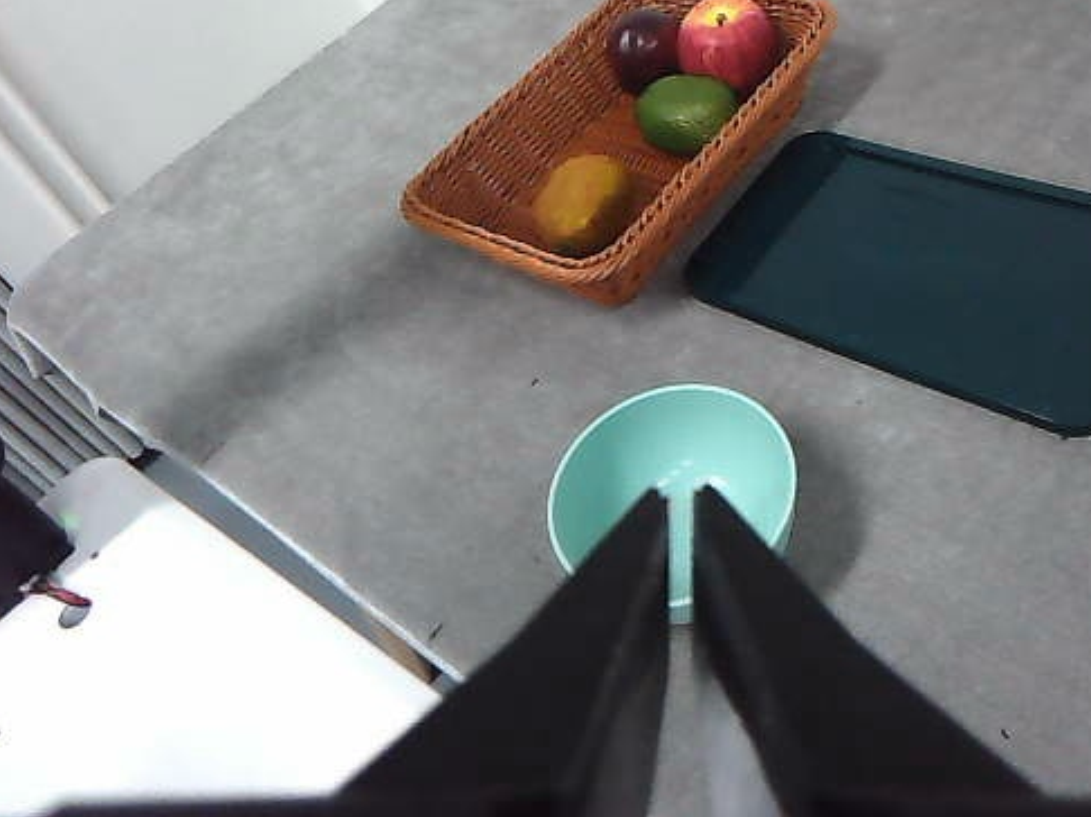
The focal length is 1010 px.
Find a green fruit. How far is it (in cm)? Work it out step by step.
Position in the image: (685, 113)
Opposite edges: (651, 145), (710, 78)
Apparent size = √((710 − 651)² + (145 − 78)²) = 89 px
Real size ≈ 6.0 cm
Depth = focal length × real size ÷ apparent size = 1010 × 6.0 ÷ 89 = 68.1 cm
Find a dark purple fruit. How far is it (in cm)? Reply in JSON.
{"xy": [647, 46], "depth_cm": 72.2}
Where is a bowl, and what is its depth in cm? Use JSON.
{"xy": [674, 470], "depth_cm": 52.2}
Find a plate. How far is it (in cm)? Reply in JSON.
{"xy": [943, 279], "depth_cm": 58.6}
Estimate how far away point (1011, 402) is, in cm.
51.9
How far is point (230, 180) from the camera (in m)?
0.85
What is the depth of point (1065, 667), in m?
0.43
